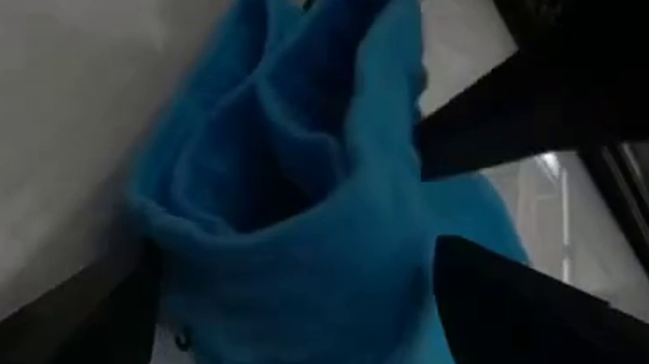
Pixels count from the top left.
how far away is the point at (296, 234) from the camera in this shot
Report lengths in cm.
10.1 cm
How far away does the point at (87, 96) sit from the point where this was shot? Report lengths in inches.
4.9 in
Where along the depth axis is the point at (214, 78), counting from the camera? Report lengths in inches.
5.7 in
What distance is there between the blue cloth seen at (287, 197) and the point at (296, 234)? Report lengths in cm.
3.1 cm
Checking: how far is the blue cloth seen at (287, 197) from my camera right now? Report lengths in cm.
13.2 cm
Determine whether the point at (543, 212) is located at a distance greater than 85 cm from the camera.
no
